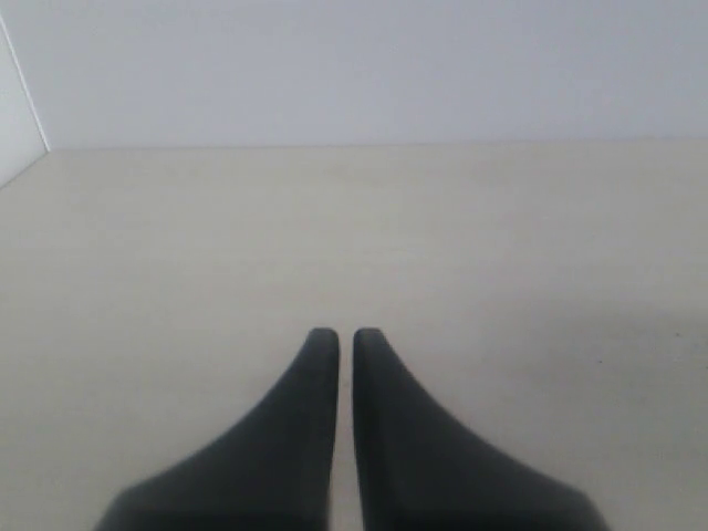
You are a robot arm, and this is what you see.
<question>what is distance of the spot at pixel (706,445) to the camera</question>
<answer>30.7 cm.</answer>
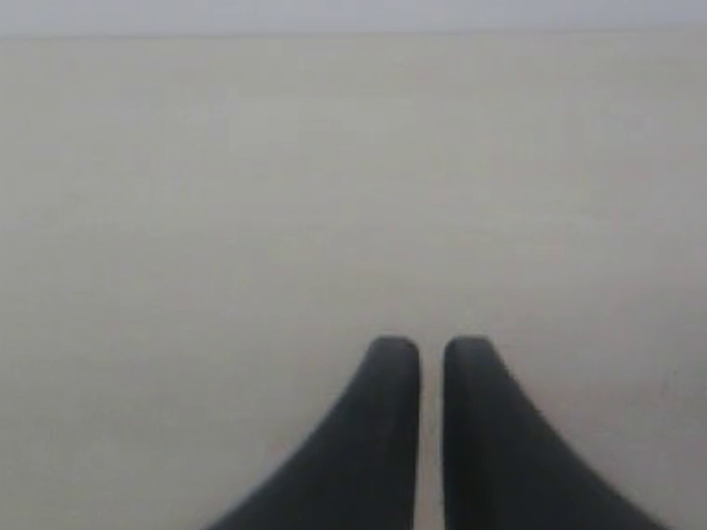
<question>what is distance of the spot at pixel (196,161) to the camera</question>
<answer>55.5 cm.</answer>
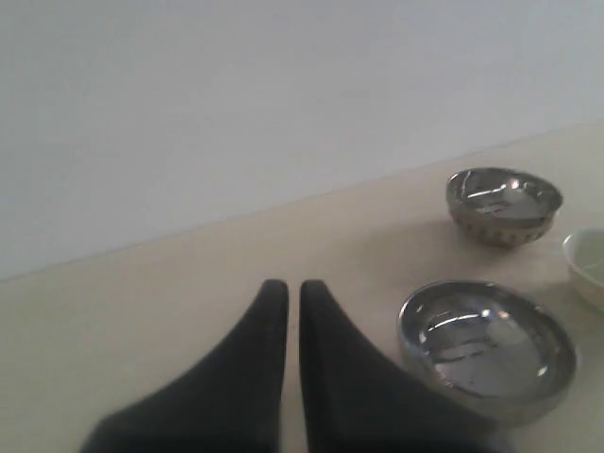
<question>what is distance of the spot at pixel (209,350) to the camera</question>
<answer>48.5 cm.</answer>
